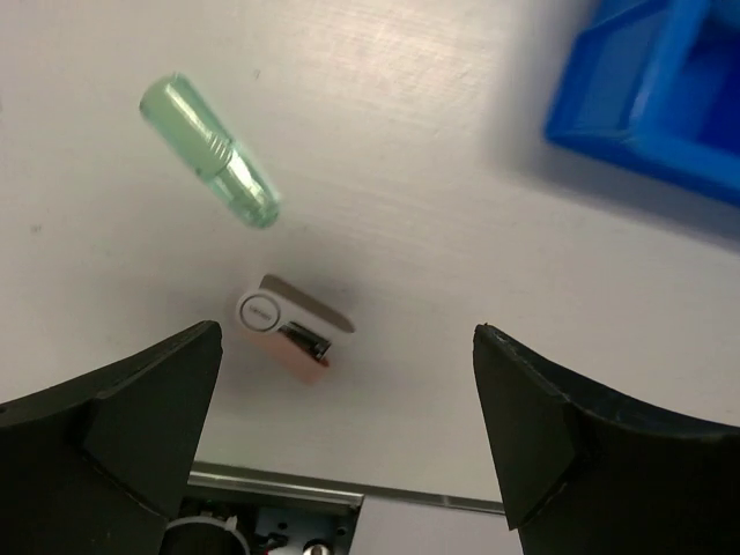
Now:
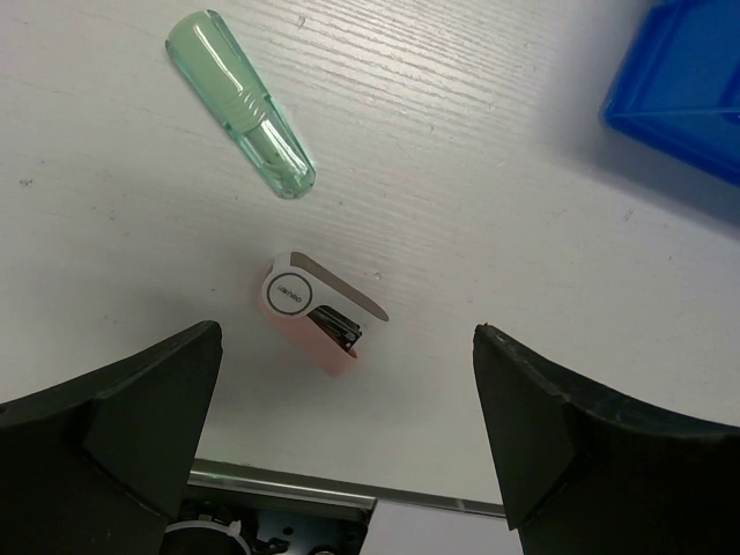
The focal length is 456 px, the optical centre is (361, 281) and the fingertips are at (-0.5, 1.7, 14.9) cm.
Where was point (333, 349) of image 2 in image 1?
[304, 361]
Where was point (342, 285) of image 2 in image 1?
[310, 302]
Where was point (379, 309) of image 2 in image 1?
[346, 322]
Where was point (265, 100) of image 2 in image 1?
[229, 145]
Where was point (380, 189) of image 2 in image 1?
[340, 213]
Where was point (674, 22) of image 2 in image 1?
[598, 46]
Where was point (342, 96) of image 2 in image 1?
[299, 135]
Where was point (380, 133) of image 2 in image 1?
[336, 165]
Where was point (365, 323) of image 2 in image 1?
[331, 336]
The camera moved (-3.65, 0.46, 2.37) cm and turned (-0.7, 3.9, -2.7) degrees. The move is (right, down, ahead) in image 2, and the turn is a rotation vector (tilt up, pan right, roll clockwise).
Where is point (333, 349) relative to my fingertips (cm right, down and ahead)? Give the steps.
In image 1: (304, 361)
Lens distortion: small
Corrected for the turn = (304, 361) rotated by (0.7, -3.9, 2.7) degrees = (269, 353)
Shift in x = 269 - 333 = -64 px
Pixels from centre = 269 - 361 = -92 px
Depth = (focal length * move right - pixels from centre * move ahead) / shift = (456 * (-3.65) - (-92) * 2.37) / (-64) = (-1664.4 - (-218.04)) / (-64) = -1446.36 / (-64) = 22.6 cm
Right of the camera = (x - centre x) * depth / focal length = (333 - 361) * 22.6 / 456 = -1.4 cm
Down from the camera = (y - centre y) * depth / focal length = (349 - 281) * 22.6 / 456 = 3.4 cm
From the fingertips = (right, down, depth) - fingertips = (-1.4, 3.4, 22.6) - (-0.5, 1.7, 14.9) = (-0.9, 1.7, 7.7) cm
Between the fingers? no
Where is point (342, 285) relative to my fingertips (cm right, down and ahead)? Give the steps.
In image 1: (310, 302)
Lens distortion: small
Corrected for the turn = (310, 302) rotated by (0.7, -3.9, 2.7) degrees = (278, 293)
Shift in x = 278 - 342 = -64 px
Pixels from centre = 278 - 361 = -83 px
Depth = (focal length * move right - pixels from centre * move ahead) / shift = (456 * (-3.65) - (-83) * 2.37) / (-64) = (-1664.4 - (-196.71)) / (-64) = -1467.69 / (-64) = 22.9 cm
Right of the camera = (x - centre x) * depth / focal length = (342 - 361) * 22.9 / 456 = -1.0 cm
Down from the camera = (y - centre y) * depth / focal length = (285 - 281) * 22.9 / 456 = 0.2 cm
From the fingertips = (right, down, depth) - fingertips = (-1.0, 0.2, 22.9) - (-0.5, 1.7, 14.9) = (-0.5, -1.5, 8.0) cm
Between the fingers? no
